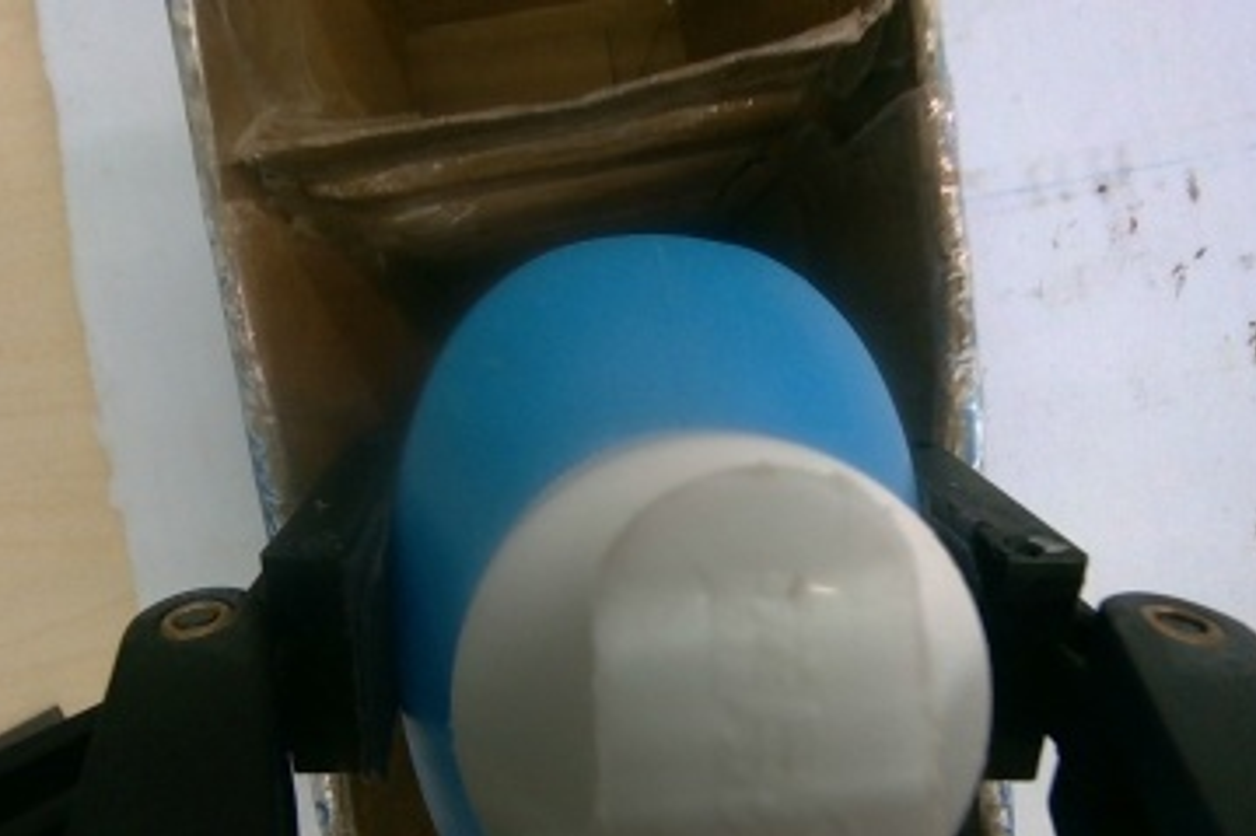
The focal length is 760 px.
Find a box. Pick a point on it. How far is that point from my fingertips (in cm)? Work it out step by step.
Where the fingertips would meet: at (625, 470), depth ~ 11.4 cm
Box: at (439, 134), depth ~ 11.9 cm
Forward = object depth - fingertip depth = 11.9 - 11.4 = 0.5 cm
Right of the fingertips ~ -2.9 cm
Down from the fingertips ~ -5.2 cm
Total distance = sqrt(forward**2 + right**2 + down**2) = sqrt(0.5**2 + (-2.9)**2 + (-5.2)**2) = 6.0 cm
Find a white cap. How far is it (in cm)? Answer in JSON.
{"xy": [722, 676], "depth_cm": 5.5}
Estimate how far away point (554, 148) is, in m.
0.138
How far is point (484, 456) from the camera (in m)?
0.077
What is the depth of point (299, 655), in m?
0.073
